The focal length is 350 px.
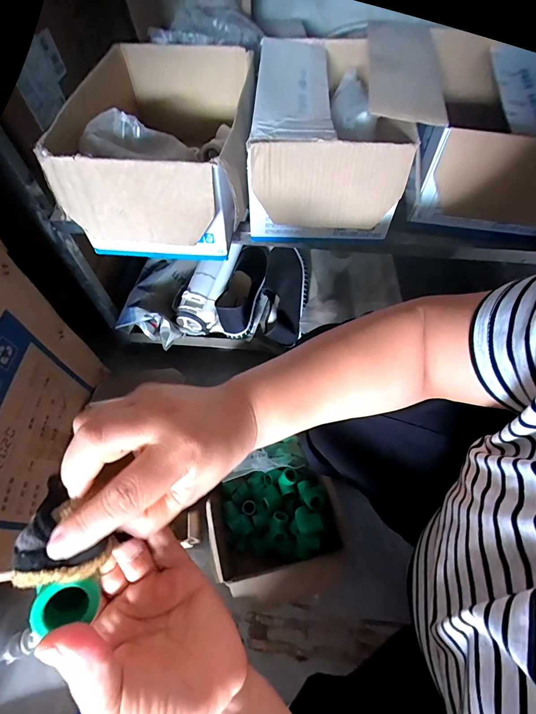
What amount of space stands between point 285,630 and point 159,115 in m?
0.931

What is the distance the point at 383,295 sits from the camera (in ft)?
2.585

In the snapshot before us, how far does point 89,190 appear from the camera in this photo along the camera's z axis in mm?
415

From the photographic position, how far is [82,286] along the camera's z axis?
0.694 meters

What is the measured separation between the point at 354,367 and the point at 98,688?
9.39 inches

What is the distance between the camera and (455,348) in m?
0.276

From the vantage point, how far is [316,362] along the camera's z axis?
280mm

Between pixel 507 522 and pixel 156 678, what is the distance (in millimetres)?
223

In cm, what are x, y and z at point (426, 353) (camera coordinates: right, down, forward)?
(13.1, -0.3, 28.9)

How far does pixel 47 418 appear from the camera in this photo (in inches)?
24.19

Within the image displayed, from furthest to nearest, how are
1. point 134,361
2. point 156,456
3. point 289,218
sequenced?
point 134,361 > point 289,218 > point 156,456

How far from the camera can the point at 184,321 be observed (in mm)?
839

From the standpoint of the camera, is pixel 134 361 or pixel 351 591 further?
pixel 134 361

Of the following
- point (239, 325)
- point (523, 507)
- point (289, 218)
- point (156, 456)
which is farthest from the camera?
point (239, 325)

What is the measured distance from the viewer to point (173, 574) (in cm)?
23.1

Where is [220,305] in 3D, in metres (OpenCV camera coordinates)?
(-0.107, -0.117, 0.795)

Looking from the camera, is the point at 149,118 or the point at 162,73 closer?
the point at 162,73

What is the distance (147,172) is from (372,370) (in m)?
0.327

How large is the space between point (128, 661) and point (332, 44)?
769mm

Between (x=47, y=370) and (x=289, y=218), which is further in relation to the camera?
(x=47, y=370)

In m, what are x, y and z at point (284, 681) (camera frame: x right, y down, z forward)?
(0.027, 0.530, 0.573)

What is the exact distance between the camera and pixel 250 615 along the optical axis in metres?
0.625

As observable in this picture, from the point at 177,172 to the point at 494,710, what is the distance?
0.499 meters
